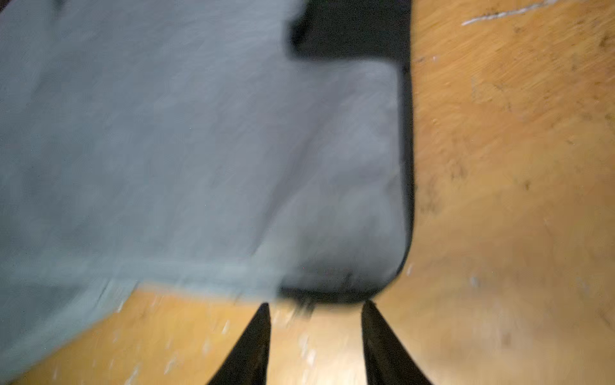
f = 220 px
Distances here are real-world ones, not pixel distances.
Query: Tell me how far it is between point (531, 46) and point (243, 345). Use a full sentence.
Result: The distance separating point (531, 46) and point (243, 345) is roughly 8.7 in.
Query: How far does point (499, 99) lie from the point of view of this shot? Use a full sentence.
Result: The camera is separated from point (499, 99) by 5.4 in.
Query: the depth at point (365, 345)? Use a full sentence.
Result: The camera sees point (365, 345) at a depth of 3.5 in.
Query: point (136, 251) vs point (543, 239), which is further away
Use a full sentence.
Result: When point (136, 251) and point (543, 239) are compared by camera distance, the farther is point (136, 251).
Query: Please tell me the depth of point (243, 345) as seen from the camera. Use a full sentence.
Result: Point (243, 345) sits 2.8 in from the camera.
Query: Estimate depth: point (419, 17). Use a full sentence.
Result: Point (419, 17) has a depth from the camera of 6.2 in.
